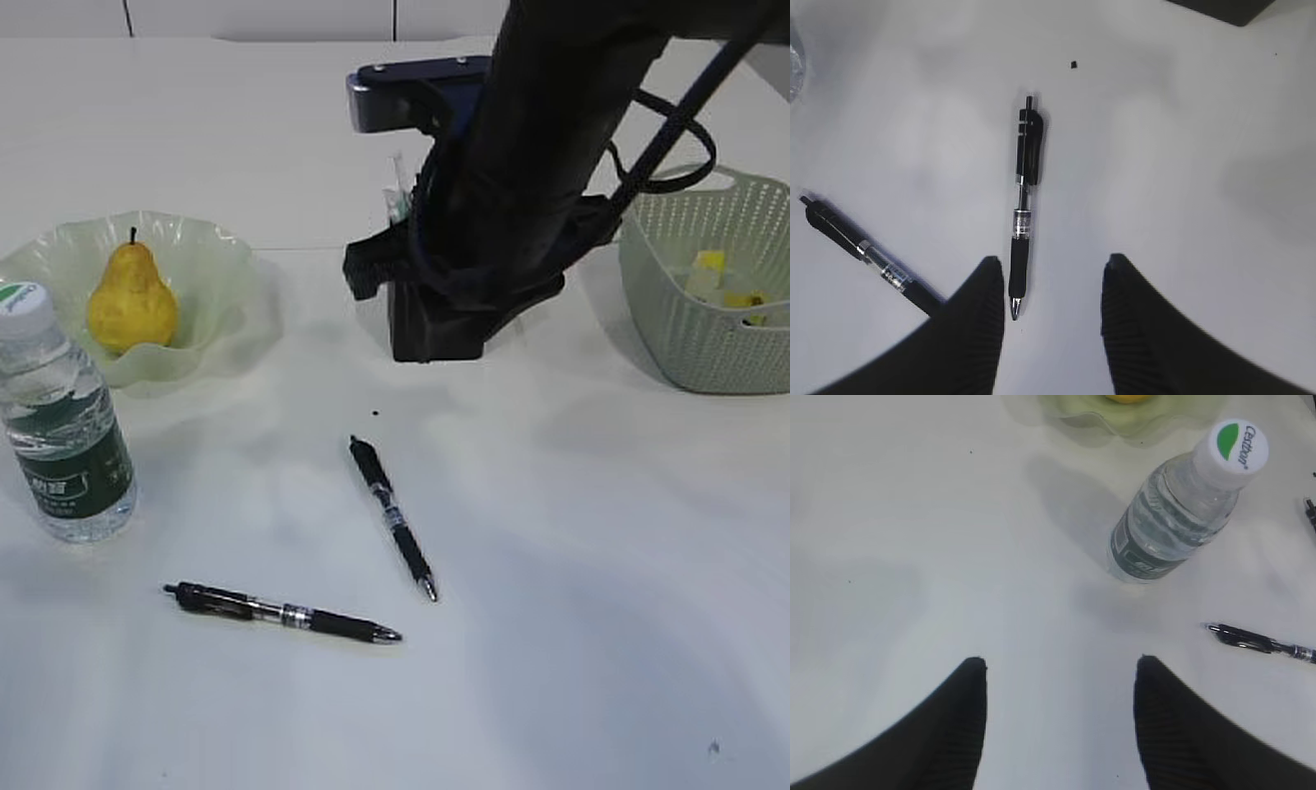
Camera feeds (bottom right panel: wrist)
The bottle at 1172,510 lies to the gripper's right.
